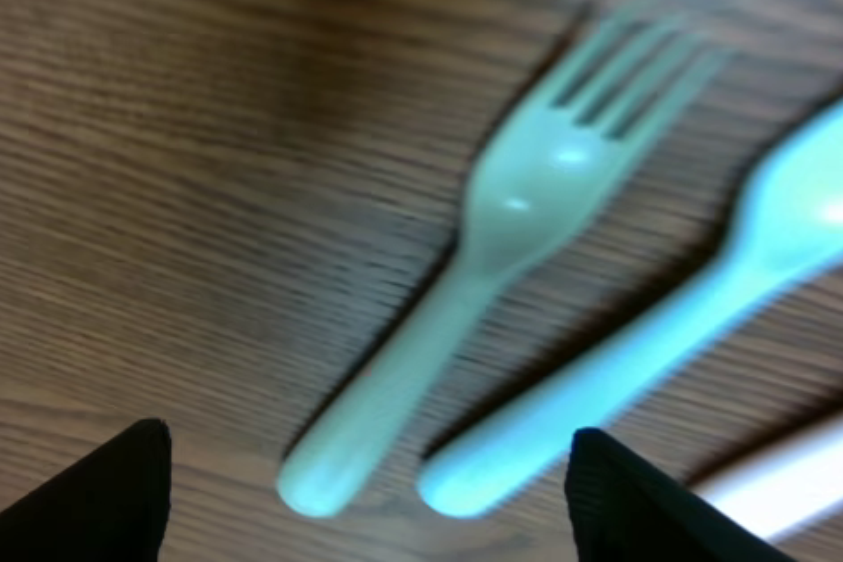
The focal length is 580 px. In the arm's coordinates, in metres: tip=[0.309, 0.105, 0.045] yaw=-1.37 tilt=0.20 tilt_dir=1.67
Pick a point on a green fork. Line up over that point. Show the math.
Green fork: pixel (579, 131)
Where the gripper would land: (413, 294)
Error right in the image: about 0.031 m
Error up in the image: about 0.044 m
Image right, in the arm's axes = (cos(yaw), sin(yaw)) = (cos(-1.37), sin(-1.37)) = (0.199, -0.980)
Image up, in the arm's axes = (-sin(yaw), cos(yaw)) = (0.980, 0.199)
Move = error right * image right + error up * image up = 0.031 * (0.199, -0.980) + 0.044 * (0.980, 0.199) = (0.049, -0.022) m
New position = tip + move = (0.309, 0.105) + (0.049, -0.022) = (0.358, 0.083) m
Length of the move = sqrt(0.049^2 + (-0.022)^2) = 0.054 m
Lined up already (within 0.02 m)? 0.054 >= 0.02, so no
